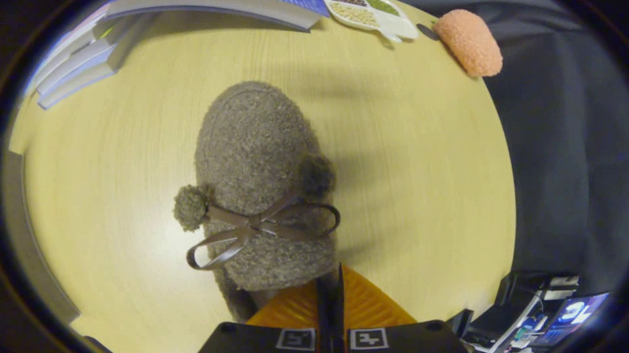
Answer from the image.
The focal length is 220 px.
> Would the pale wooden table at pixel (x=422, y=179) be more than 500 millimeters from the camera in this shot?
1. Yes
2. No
2
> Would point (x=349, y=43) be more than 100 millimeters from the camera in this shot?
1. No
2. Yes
2
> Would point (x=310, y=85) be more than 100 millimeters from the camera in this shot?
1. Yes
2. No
1
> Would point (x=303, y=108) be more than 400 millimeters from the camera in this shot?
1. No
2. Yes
1
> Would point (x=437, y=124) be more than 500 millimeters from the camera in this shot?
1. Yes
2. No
2
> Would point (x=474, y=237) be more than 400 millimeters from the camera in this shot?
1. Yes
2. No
2
